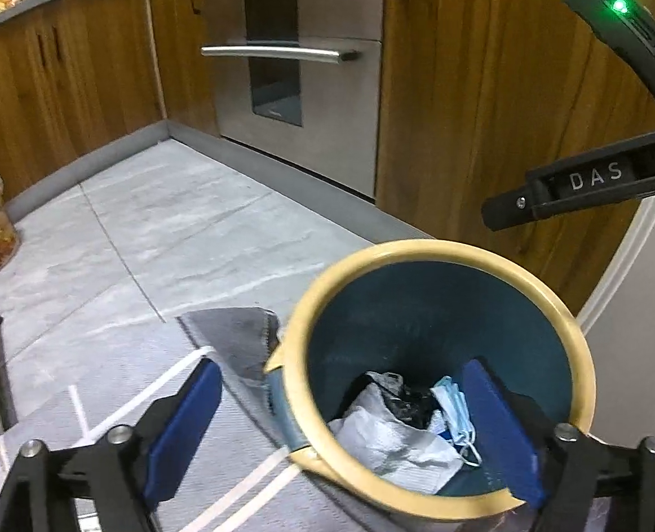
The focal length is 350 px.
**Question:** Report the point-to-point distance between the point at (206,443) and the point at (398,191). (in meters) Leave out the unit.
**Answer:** 0.530

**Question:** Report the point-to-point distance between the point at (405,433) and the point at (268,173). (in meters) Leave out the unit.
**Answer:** 0.762

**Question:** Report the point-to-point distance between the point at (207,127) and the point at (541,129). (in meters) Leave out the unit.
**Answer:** 0.996

